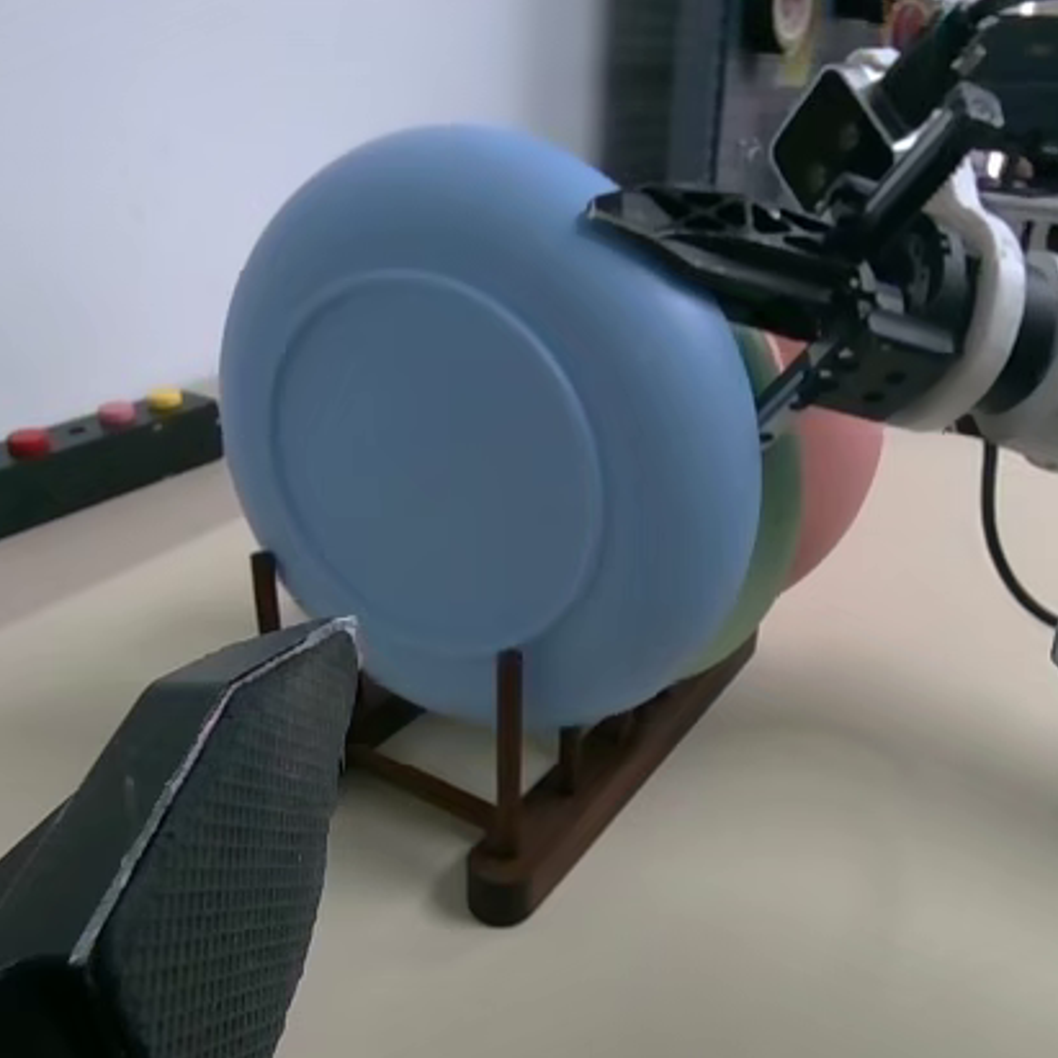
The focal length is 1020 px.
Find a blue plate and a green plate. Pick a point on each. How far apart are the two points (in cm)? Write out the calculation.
Blue plate: at (492, 428), depth ≈ 25.0 cm
Green plate: at (750, 338), depth ≈ 27.1 cm
Gap in the image plane ≈ 7.1 cm
Depth gap = 27.1 − 25.0 = 2.1 cm
Straight-line distance = √(gap in the image plane² + depth gap²) = √(7.1² + 2.1²) = 7.4 cm
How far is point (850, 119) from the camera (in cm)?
29.0
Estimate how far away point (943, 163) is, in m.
0.244
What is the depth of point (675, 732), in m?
0.354
